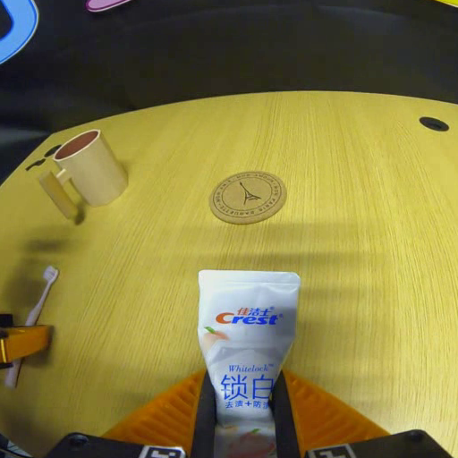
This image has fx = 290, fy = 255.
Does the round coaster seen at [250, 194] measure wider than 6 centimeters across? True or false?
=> true
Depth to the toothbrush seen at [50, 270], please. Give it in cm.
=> That's 31.5 centimeters.
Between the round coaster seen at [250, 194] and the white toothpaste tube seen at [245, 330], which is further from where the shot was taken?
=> The round coaster is the farther one.
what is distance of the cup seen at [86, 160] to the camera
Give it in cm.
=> Roughly 32.3 centimeters.
